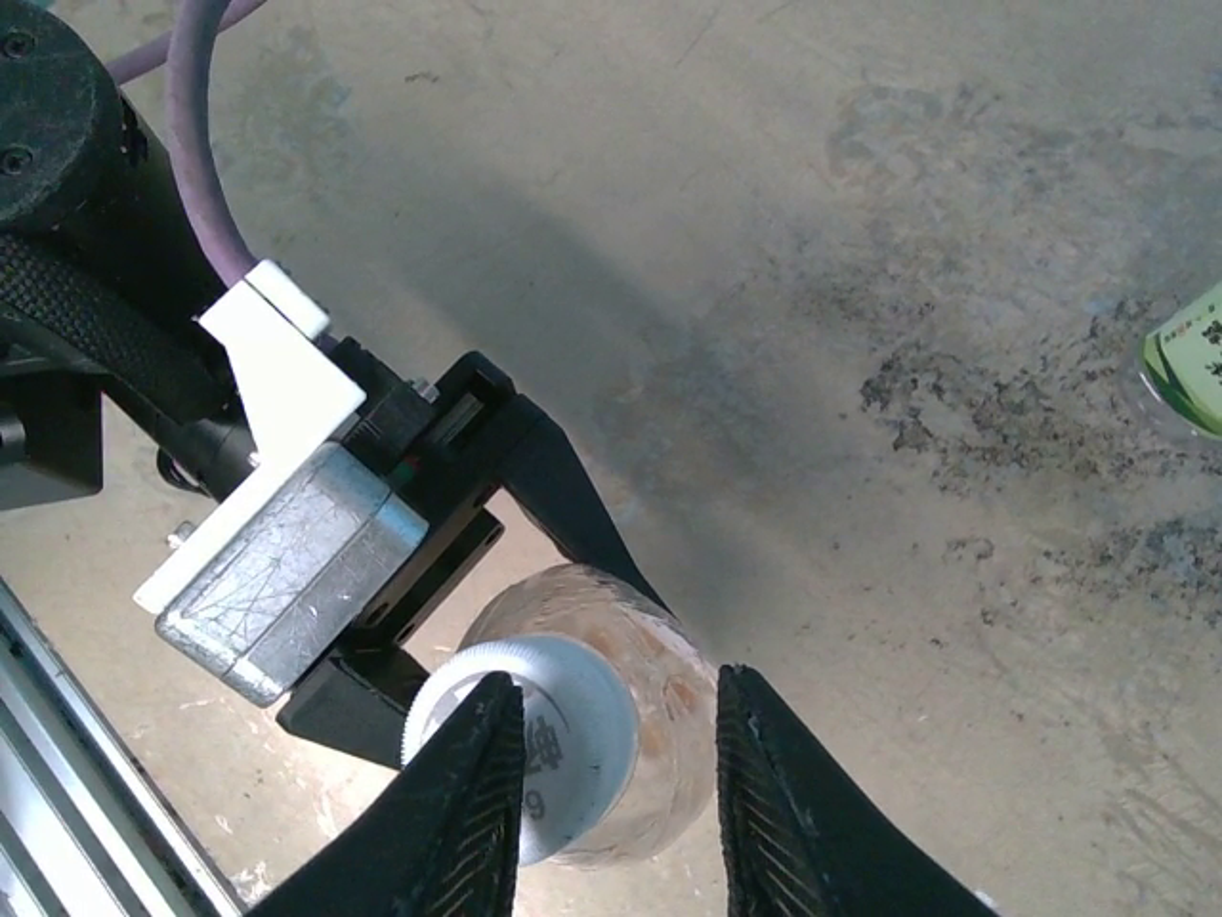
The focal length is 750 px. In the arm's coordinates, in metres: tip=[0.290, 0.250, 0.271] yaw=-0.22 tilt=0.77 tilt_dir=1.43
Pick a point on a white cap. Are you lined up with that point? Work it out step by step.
White cap: pixel (545, 734)
Where the gripper would land, going straight down: (627, 706)
Offset right in the picture ≈ -0.011 m
Offset up in the picture ≈ -0.004 m
Picture right, in the arm's axes = (cos(yaw), sin(yaw)) = (cos(-0.22), sin(-0.22)) = (0.976, -0.218)
Picture up, in the arm's axes = (-sin(yaw), cos(yaw)) = (0.218, 0.976)
Move = offset right × picture right + offset up × picture up = -0.011 × (0.976, -0.218) + (-0.004) × (0.218, 0.976) = (-0.012, -0.002) m
New position = tip + move = (0.290, 0.250) + (-0.012, -0.002) = (0.278, 0.248) m
Distance to move = √((-0.012)² + (-0.002)²) = 0.012 m
Lined up (within 0.02 m)? 0.012 < 0.02, so yes
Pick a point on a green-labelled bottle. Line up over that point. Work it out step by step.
Green-labelled bottle: pixel (1194, 365)
Where the gripper would land, going straight down: (627, 706)
Offset right in the picture ≈ 0.218 m
Offset up in the picture ≈ 0.121 m
Picture right, in the arm's axes = (cos(yaw), sin(yaw)) = (cos(-0.22), sin(-0.22)) = (0.976, -0.218)
Picture up, in the arm's axes = (-sin(yaw), cos(yaw)) = (0.218, 0.976)
Move = offset right × picture right + offset up × picture up = 0.218 × (0.976, -0.218) + 0.121 × (0.218, 0.976) = (0.239, 0.071) m
New position = tip + move = (0.290, 0.250) + (0.239, 0.071) = (0.529, 0.321) m
Distance to move = √(0.239² + 0.071²) = 0.249 m
Lined up already (within 0.02 m)? 0.249 ≥ 0.02, so no
